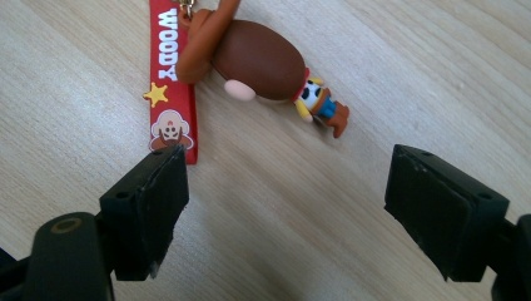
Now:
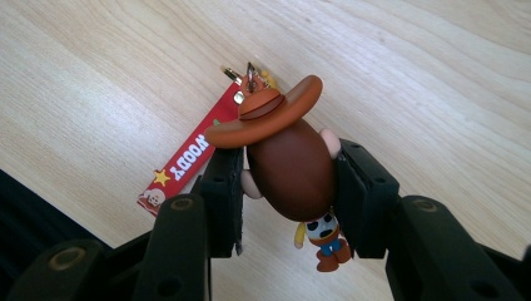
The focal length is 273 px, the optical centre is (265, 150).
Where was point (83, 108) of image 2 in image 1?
[20, 75]
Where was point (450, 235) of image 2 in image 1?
on the gripper
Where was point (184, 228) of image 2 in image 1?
on the gripper
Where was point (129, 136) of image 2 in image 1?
[87, 120]
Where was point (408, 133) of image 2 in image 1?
[486, 145]
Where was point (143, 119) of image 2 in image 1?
[110, 98]
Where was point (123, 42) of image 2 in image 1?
out of view
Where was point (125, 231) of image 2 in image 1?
hidden
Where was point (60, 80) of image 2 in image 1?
out of view
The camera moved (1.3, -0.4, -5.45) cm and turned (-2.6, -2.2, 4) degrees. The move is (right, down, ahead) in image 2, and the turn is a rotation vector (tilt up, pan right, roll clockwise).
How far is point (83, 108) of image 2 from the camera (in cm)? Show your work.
Same point in image 1: (20, 75)
Lens distortion: small
Corrected for the turn = (20, 75) rotated by (2.6, 2.2, -4) degrees = (31, 81)
Shift in x = 31 - 83 = -52 px
Pixels from centre = 31 - 265 = -234 px
Depth = (focal length × move right - pixels from centre × move ahead) / shift = (273 × 1.3 - (-234) × (-5.45)) / (-52) = (354.9 - 1275.3) / (-52) = -920.4 / (-52) = 17.7 cm
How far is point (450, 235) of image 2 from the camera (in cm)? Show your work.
Same point in image 1: it moves with the camera, so can't triangulate
Depth ≈ 6.0 cm
